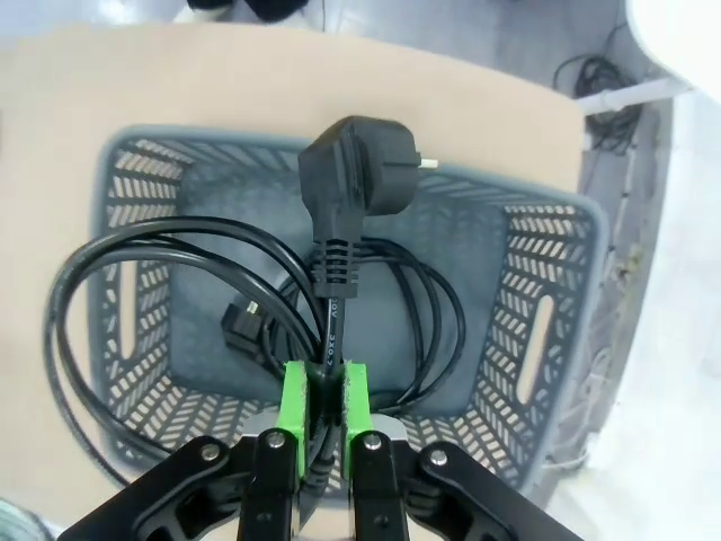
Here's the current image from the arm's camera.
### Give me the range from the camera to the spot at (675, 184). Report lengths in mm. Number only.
1165

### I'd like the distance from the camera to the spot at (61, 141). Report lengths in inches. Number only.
11.5

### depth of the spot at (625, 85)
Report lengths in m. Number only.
1.196

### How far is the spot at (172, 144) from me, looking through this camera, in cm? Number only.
22.3

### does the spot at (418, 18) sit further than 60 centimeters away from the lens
Yes

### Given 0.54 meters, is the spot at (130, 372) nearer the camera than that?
Yes

